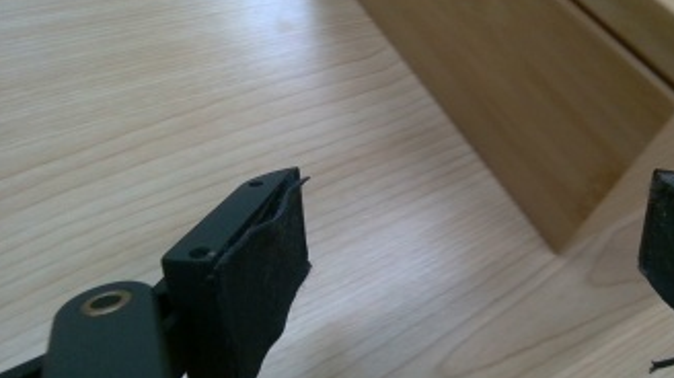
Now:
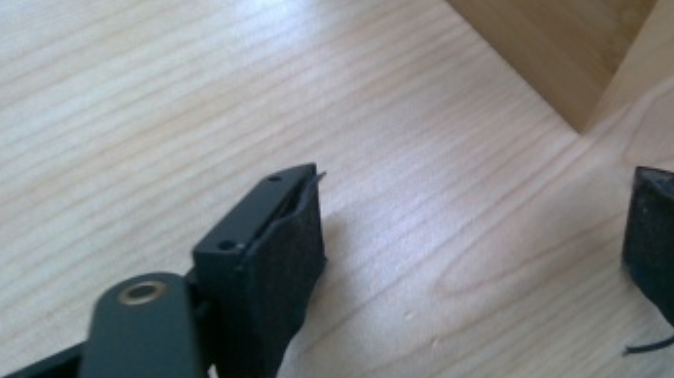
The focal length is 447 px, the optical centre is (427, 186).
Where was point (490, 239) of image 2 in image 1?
[481, 334]
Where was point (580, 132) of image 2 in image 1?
[557, 253]
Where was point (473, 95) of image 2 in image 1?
[476, 213]
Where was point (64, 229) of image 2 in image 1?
hidden
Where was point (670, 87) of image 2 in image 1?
[628, 223]
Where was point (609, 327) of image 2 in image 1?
out of view
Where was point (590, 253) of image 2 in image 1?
[558, 354]
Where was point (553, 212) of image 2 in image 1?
[532, 317]
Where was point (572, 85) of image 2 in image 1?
[553, 219]
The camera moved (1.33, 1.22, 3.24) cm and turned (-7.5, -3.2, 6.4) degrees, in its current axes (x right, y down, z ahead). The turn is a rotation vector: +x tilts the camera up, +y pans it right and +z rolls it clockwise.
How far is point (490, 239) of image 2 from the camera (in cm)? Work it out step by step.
In image 1: (481, 334)
Lens distortion: small
With the camera's turn undone = (481, 334) rotated by (7.5, 3.2, -6.4) degrees = (517, 265)
Disparity in x = 517 − 490 = 27 px
Pixels from centre = 517 − 427 = 90 px
Depth = (focal length × move right − pixels from centre × move ahead) / disparity = (447 × 1.33 − 90 × 3.24) / 27 = (594.51 − 291.6) / 27 = 302.91 / 27 = 11.2 cm
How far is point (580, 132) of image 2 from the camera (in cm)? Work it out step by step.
In image 1: (557, 253)
Lens distortion: small
With the camera's turn undone = (557, 253) rotated by (7.5, 3.2, -6.4) degrees = (587, 178)
Disparity in y = 178 − 132 = 46 px
Pixels from centre = 178 − 186 = -8 px
Depth = (focal length × move down − pixels from centre × move ahead) / disparity = (447 × 1.22 − (-8) × 3.24) / 46 = (545.34 − (-25.92)) / 46 = 571.26 / 46 = 12.4 cm
